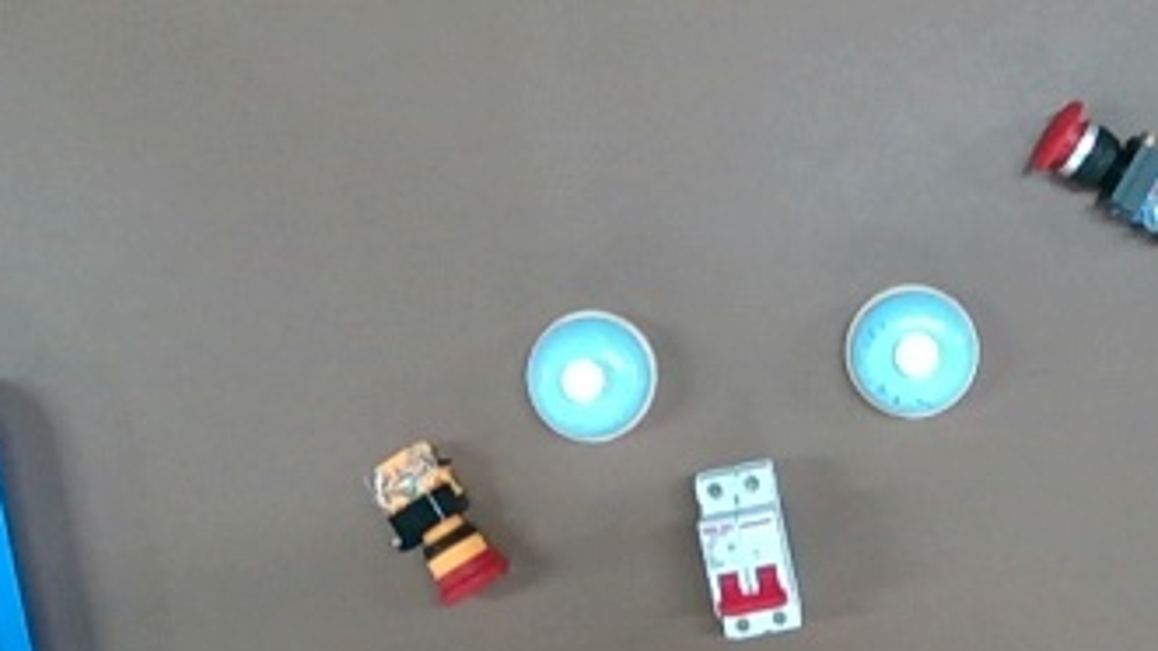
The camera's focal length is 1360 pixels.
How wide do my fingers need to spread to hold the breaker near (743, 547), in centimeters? About 4.0 centimeters.
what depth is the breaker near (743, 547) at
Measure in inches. About 24.1 inches.
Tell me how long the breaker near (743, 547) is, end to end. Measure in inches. About 3.1 inches.
